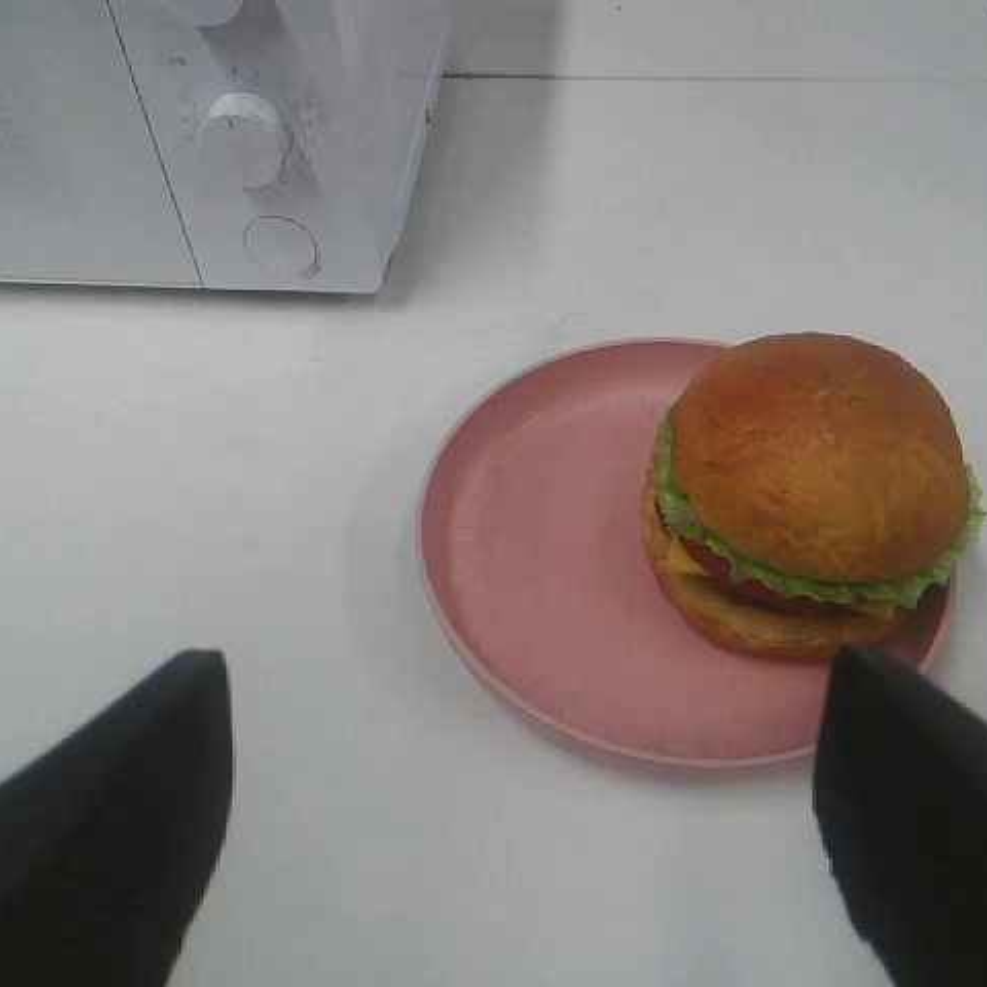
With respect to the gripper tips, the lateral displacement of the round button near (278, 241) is 0.111 m to the left.
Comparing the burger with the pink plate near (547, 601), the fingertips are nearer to the burger.
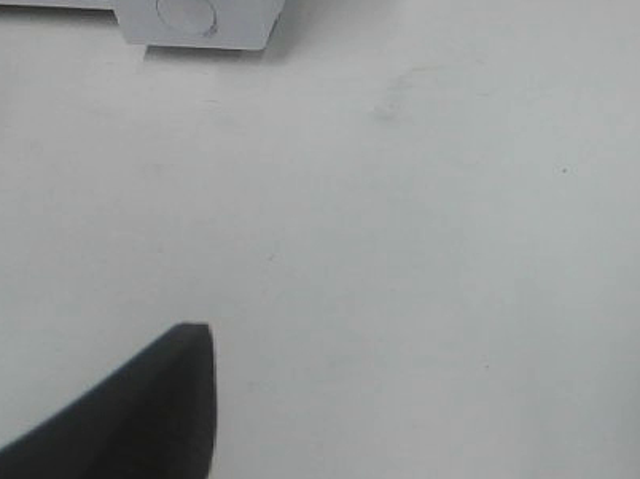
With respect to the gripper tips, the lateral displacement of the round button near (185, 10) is 0.149 m to the left.
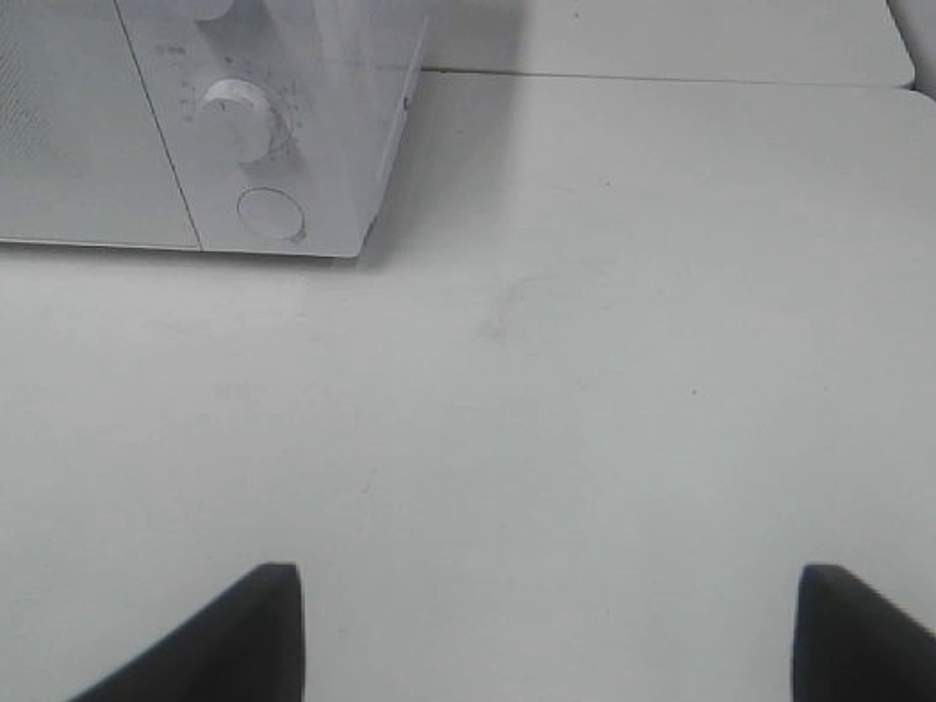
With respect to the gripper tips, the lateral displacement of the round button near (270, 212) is 0.149 m to the left.
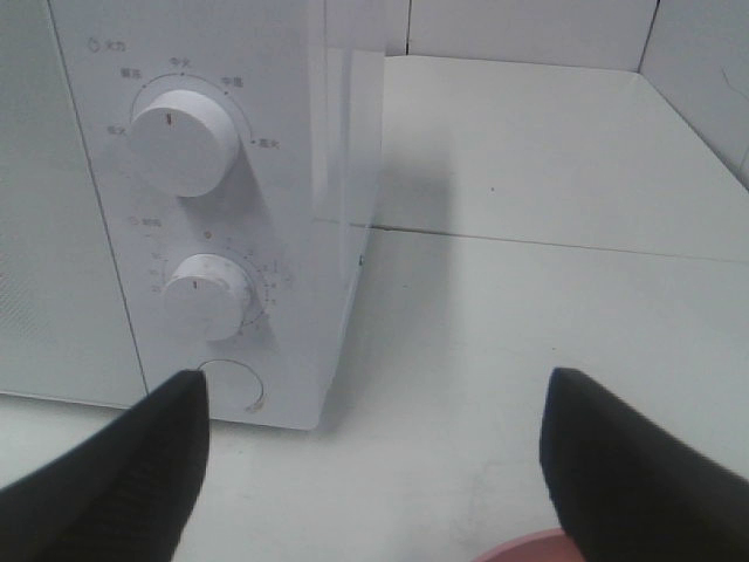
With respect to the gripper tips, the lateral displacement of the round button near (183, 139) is 0.068 m to the left.
